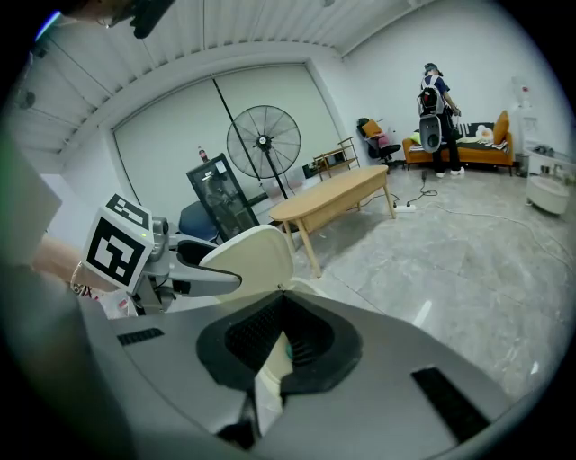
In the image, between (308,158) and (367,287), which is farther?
(308,158)

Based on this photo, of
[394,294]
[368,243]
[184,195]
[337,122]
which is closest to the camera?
[394,294]

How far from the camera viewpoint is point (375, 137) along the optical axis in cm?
185.2

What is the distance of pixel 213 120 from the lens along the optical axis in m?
1.49

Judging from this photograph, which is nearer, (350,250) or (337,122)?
(350,250)

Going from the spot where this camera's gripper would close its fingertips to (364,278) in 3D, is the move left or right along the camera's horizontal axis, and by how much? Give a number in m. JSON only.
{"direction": "right", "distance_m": 0.454}

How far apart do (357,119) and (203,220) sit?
10.360ft

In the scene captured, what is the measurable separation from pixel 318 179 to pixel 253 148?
3.810 ft

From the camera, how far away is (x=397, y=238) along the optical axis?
2.636 ft

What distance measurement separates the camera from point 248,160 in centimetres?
131.0

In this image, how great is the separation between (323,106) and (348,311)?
118.91 inches

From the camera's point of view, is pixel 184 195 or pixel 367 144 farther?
pixel 367 144

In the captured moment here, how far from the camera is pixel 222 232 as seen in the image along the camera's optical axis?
1246 millimetres

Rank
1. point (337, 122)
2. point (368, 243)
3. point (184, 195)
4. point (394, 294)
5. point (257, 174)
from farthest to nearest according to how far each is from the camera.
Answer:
point (337, 122)
point (184, 195)
point (257, 174)
point (368, 243)
point (394, 294)

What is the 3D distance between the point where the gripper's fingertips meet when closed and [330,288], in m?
0.74

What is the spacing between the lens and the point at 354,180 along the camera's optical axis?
2.774 feet

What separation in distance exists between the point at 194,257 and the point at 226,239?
45.59 inches

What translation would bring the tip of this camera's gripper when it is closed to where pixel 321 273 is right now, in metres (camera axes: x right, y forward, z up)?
(0.243, 0.756, -0.253)

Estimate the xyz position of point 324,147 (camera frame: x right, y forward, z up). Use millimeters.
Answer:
(673, 2152, 1410)

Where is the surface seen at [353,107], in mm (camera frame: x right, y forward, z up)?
(1301, 1966, 2342)

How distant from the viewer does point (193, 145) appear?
148.7 centimetres

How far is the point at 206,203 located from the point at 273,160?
83.1 cm

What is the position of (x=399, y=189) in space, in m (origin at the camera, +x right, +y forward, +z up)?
(1.426, 1.397, 0.488)

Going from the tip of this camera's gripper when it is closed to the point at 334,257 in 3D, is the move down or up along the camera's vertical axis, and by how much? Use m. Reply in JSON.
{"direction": "down", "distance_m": 0.165}

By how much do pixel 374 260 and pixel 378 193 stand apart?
3.933ft

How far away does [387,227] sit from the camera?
0.94 m

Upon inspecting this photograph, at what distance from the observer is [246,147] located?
4.154 ft
